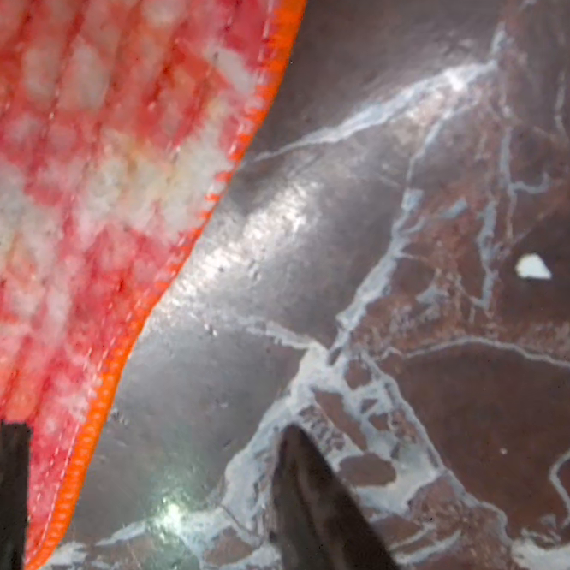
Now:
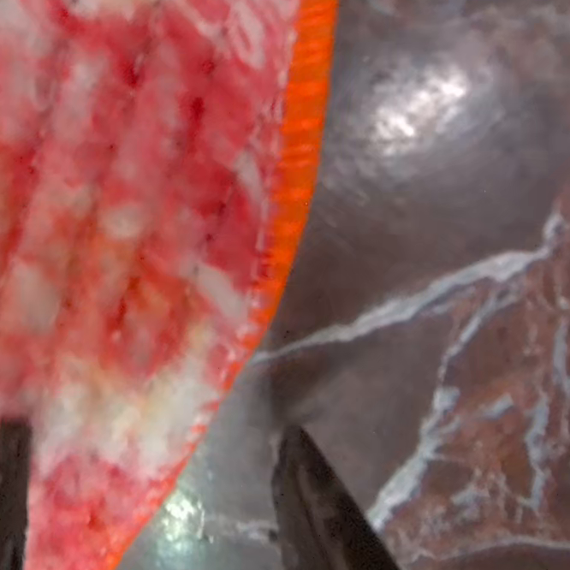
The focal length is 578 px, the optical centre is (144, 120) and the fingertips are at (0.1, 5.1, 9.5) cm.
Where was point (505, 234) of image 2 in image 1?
[461, 48]
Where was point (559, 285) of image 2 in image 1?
[503, 95]
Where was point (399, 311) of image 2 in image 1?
[376, 116]
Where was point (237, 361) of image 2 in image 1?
[245, 134]
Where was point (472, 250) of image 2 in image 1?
[434, 62]
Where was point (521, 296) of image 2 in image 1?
[473, 105]
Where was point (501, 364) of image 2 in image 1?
[458, 168]
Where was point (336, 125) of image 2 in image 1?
out of view
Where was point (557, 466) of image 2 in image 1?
[504, 267]
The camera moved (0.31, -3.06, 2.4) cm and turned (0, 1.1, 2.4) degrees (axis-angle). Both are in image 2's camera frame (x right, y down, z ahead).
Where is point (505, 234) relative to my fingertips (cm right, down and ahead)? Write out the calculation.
Match in image 1: (461, 48)
Lens distortion: small
Corrected for the turn = (461, 48) rotated by (0, -1.1, -2.4) degrees = (443, 36)
Shift in y = 36 − 234 = -198 px
Pixels from centre = 36 − 120 = -84 px
Depth = (focal length × move down − pixels from centre × move ahead) ÷ shift = (578 × (-3.06) − (-84) × 2.4) ÷ (-198) = (-1768.68 − (-201.6)) ÷ (-198) = -1567.08 ÷ (-198) = 7.9 cm
Right of the camera = (x − centre x) × depth ÷ focal length = (505 − 144) × 7.9 ÷ 578 = 4.9 cm
Down from the camera = (y − centre y) × depth ÷ focal length = (234 − 120) × 7.9 ÷ 578 = 1.6 cm
Offset = (right, down, depth) − fingertips = (4.9, 1.6, 7.9) − (0.1, 5.1, 9.5) = (4.8, -3.5, -1.6) cm
Between the fingers? no
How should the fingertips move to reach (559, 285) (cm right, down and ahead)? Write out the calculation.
Match in image 1: (503, 95)
Lens distortion: small
Corrected for the turn = (503, 95) rotated by (0, -1.1, -2.4) degrees = (486, 81)
Shift in y = 81 − 285 = -204 px
Pixels from centre = 81 − 120 = -39 px
Depth = (focal length × move down − pixels from centre × move ahead) ÷ shift = (578 × (-3.06) − (-39) × 2.4) ÷ (-204) = (-1768.68 − (-93.6)) ÷ (-204) = -1675.08 ÷ (-204) = 8.2 cm
Right of the camera ≈ 5.9 cm
Down from the camera ≈ 2.2 cm
Offset = (right, down, depth) − fingertips = (5.9, 2.2, 8.2) − (0.1, 5.1, 9.5) = (5.8, -2.9, -1.3) cm
Between the fingers? no
